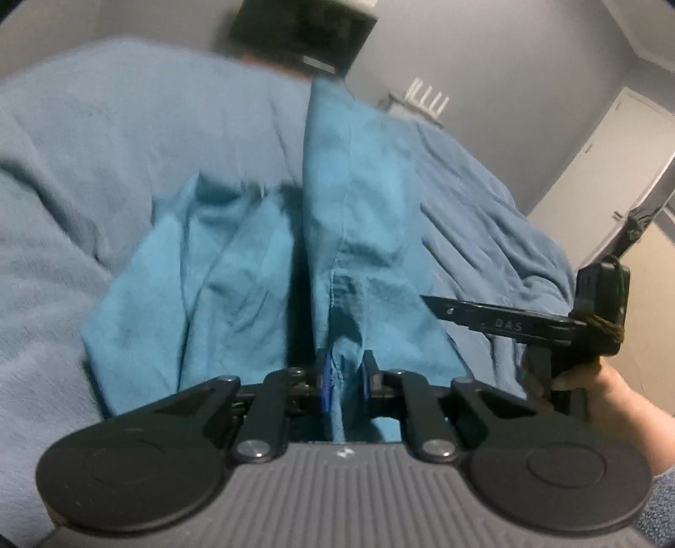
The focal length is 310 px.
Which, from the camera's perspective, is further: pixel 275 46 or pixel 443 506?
pixel 275 46

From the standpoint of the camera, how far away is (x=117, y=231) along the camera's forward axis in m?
0.26

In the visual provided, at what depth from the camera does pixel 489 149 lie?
2.07 metres

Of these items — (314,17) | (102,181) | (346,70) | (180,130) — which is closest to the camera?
(102,181)

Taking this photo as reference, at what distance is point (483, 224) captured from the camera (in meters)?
0.76

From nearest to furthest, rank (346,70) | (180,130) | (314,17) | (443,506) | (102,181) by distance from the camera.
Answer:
(443,506) → (102,181) → (180,130) → (314,17) → (346,70)

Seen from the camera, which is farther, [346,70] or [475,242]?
[346,70]

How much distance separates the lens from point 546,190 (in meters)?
2.39

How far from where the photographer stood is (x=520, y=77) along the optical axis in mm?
1652

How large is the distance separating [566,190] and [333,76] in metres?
2.16

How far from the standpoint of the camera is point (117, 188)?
0.938ft

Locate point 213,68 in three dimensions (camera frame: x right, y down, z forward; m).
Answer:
(-0.389, -0.640, 0.725)

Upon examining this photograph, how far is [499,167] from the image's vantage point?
2.19 metres

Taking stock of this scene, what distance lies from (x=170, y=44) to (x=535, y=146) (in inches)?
110.16

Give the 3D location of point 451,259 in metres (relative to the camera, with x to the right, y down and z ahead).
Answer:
(0.190, -0.037, 0.530)

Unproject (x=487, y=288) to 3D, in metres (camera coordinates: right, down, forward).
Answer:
(0.269, 0.013, 0.541)

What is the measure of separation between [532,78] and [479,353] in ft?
7.72

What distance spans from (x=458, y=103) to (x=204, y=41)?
5.625 feet

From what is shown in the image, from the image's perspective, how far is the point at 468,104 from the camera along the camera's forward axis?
1.82m

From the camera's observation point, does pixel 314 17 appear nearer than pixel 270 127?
No

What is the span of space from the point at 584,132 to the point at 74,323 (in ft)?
10.68

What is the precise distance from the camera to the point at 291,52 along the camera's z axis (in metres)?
1.43

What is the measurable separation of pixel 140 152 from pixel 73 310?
266 mm
